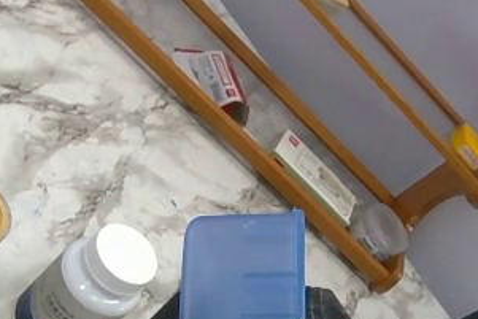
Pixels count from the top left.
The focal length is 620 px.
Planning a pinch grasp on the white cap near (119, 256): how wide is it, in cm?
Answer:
3.6 cm
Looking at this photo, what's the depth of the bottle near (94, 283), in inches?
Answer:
13.0 in
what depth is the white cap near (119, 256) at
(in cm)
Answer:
33.2 cm
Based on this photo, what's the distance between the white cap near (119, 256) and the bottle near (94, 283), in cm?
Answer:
1.9 cm
